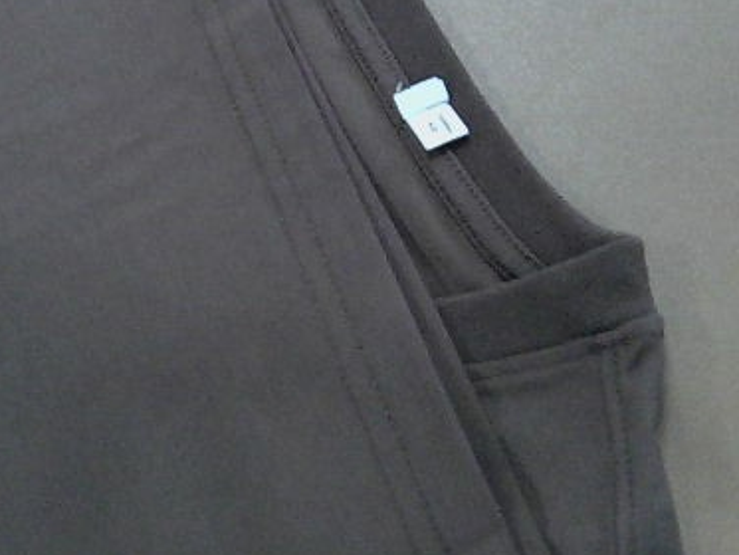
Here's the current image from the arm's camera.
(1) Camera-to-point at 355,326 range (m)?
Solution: 0.221m
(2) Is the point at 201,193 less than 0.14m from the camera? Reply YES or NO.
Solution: NO
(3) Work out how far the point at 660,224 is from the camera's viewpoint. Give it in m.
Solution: 0.222m
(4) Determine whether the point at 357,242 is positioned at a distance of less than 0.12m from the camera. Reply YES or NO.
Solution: NO
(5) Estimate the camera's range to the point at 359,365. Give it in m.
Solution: 0.218m
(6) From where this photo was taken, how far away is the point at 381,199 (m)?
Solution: 0.231m
